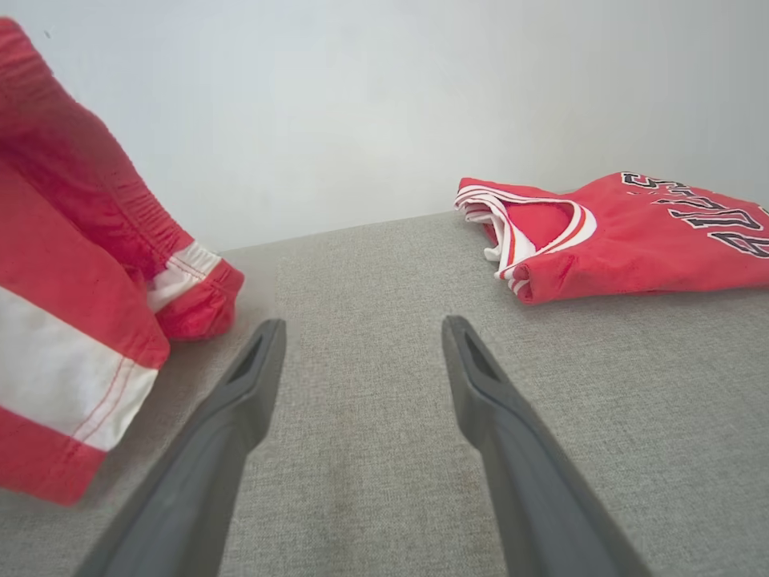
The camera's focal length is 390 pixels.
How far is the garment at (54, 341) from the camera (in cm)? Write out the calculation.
Real size ~ 17.1 cm
Endpoints: (54, 76), (54, 502)
Size in pixels = 502 - 76 = 426 px
Distance = focal length * real size / size in pixels = 390 * 17.1 / 426 = 15.7 cm
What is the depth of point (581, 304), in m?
0.240
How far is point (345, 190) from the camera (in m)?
0.542
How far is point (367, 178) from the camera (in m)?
0.534
